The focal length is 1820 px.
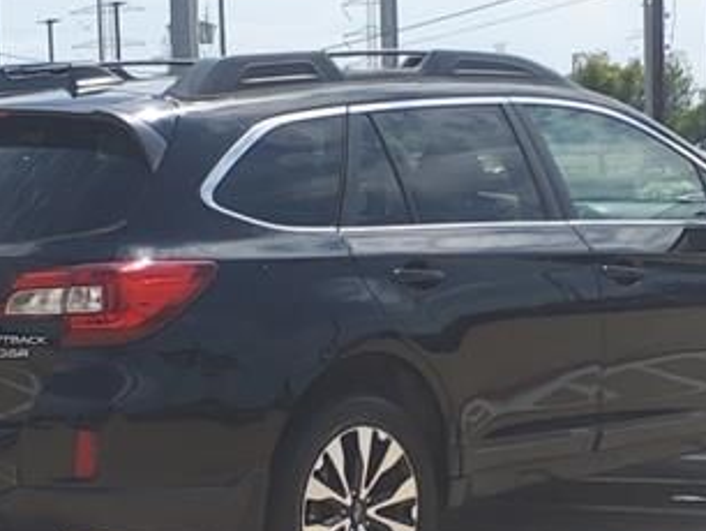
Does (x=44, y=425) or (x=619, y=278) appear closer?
(x=44, y=425)

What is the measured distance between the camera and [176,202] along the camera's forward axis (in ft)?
17.8

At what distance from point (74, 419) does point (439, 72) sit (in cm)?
221

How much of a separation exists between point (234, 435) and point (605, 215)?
203cm

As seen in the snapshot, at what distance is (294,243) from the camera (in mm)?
5614

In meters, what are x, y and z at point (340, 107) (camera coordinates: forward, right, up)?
(6.05, -0.04, 0.52)

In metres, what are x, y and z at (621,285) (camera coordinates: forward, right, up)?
(6.60, 0.97, -0.07)

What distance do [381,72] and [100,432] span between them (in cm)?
199

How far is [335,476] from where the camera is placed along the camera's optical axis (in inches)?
220

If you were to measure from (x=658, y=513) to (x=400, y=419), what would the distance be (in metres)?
2.16

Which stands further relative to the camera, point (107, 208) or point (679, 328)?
point (679, 328)

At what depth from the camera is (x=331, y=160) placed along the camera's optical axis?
5.93m

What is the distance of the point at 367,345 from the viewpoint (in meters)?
5.65

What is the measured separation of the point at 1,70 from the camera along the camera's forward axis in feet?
21.5

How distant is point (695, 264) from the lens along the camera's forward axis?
6.94 metres

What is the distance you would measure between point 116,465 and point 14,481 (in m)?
0.30

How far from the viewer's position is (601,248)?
6.56 meters

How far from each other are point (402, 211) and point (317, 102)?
1.49ft

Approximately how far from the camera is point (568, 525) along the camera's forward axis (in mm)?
7337

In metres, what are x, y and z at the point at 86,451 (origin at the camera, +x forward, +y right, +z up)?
(5.15, -0.76, -0.53)

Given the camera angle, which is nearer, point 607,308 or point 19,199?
point 19,199
